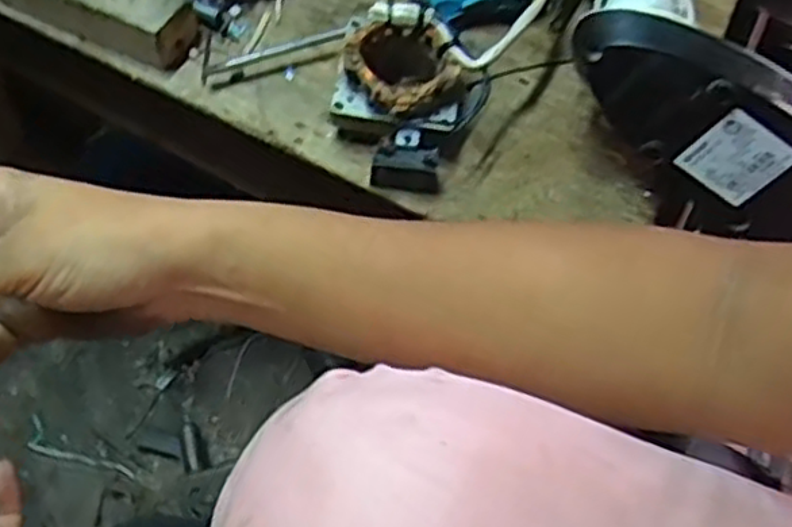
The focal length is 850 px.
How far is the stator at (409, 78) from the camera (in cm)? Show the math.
Endpoints: (344, 80), (470, 80)
True size ≈ 7.5 cm
Size in pixels = 470 - 344 = 126 px
Depth = focal length * true size / size in pixels = 850 * 7.5 / 126 = 50.6 cm
